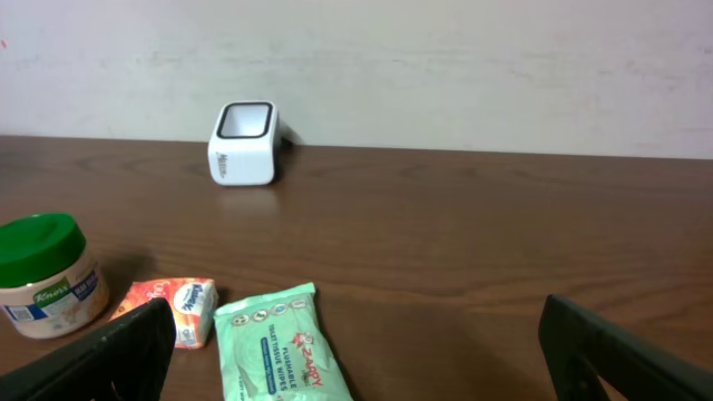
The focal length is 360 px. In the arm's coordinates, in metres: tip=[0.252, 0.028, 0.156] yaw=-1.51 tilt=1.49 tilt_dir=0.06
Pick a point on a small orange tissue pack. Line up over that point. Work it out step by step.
Small orange tissue pack: pixel (189, 293)
Where the gripper would land: below the picture
Offset right in the picture ≈ -0.136 m
Offset up in the picture ≈ 0.147 m
Picture right, in the arm's axes = (cos(yaw), sin(yaw)) = (cos(-1.51), sin(-1.51)) = (0.061, -0.998)
Picture up, in the arm's axes = (-sin(yaw), cos(yaw)) = (0.998, 0.061)
Move = offset right * picture right + offset up * picture up = -0.136 * (0.061, -0.998) + 0.147 * (0.998, 0.061) = (0.138, 0.145) m
Goal = tip + move = (0.252, 0.028) + (0.138, 0.145) = (0.390, 0.173) m
Distance to move = sqrt(0.138^2 + 0.145^2) = 0.200 m
Already lined up (within 0.02 m)? 0.200 >= 0.02, so no
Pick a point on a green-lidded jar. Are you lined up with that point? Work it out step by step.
Green-lidded jar: pixel (52, 285)
Where the gripper would land: below the picture
Offset right in the picture ≈ -0.231 m
Offset up in the picture ≈ 0.135 m
Picture right, in the arm's axes = (cos(yaw), sin(yaw)) = (cos(-1.51), sin(-1.51)) = (0.061, -0.998)
Picture up, in the arm's axes = (-sin(yaw), cos(yaw)) = (0.998, 0.061)
Move = offset right * picture right + offset up * picture up = -0.231 * (0.061, -0.998) + 0.135 * (0.998, 0.061) = (0.121, 0.239) m
Goal = tip + move = (0.252, 0.028) + (0.121, 0.239) = (0.373, 0.267) m
Distance to move = sqrt(0.121^2 + 0.239^2) = 0.268 m
Lined up (within 0.02 m)? 0.268 >= 0.02, so no
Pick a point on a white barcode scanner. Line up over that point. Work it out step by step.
White barcode scanner: pixel (243, 144)
Where the gripper would land: below the picture
Offset right in the picture ≈ -0.152 m
Offset up in the picture ≈ 0.384 m
Picture right, in the arm's axes = (cos(yaw), sin(yaw)) = (cos(-1.51), sin(-1.51)) = (0.061, -0.998)
Picture up, in the arm's axes = (-sin(yaw), cos(yaw)) = (0.998, 0.061)
Move = offset right * picture right + offset up * picture up = -0.152 * (0.061, -0.998) + 0.384 * (0.998, 0.061) = (0.374, 0.175) m
Goal = tip + move = (0.252, 0.028) + (0.374, 0.175) = (0.626, 0.203) m
Distance to move = sqrt(0.374^2 + 0.175^2) = 0.413 m
Already lined up (within 0.02 m)? 0.413 >= 0.02, so no
